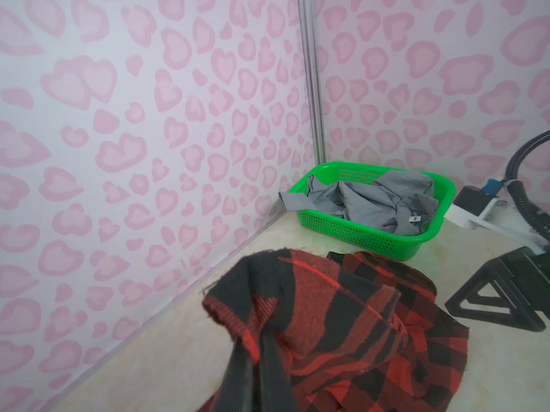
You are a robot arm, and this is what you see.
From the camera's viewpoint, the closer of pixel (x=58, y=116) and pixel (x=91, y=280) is pixel (x=58, y=116).
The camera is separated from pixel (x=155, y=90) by four hundred seventy millimetres.
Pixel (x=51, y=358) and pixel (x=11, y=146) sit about four hundred twelve millimetres from each other.
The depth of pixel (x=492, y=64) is five hundred eleven millimetres.
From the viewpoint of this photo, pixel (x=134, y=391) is four hundred thirty-two millimetres away.
